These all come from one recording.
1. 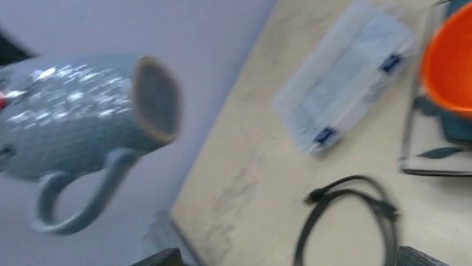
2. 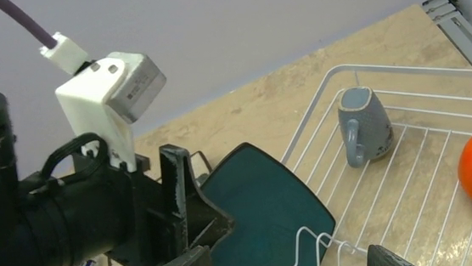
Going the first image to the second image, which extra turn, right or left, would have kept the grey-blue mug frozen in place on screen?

Right.

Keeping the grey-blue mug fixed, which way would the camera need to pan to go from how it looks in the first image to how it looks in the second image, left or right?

Left.

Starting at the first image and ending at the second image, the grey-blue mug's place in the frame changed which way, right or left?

Right.

